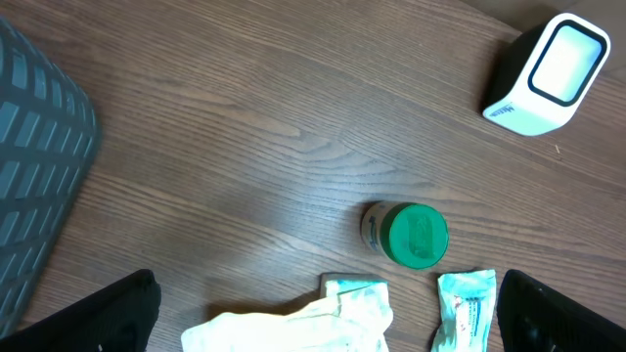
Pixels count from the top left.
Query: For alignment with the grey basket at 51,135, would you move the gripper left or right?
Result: left
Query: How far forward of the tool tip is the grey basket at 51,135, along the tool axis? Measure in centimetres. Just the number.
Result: 14.8
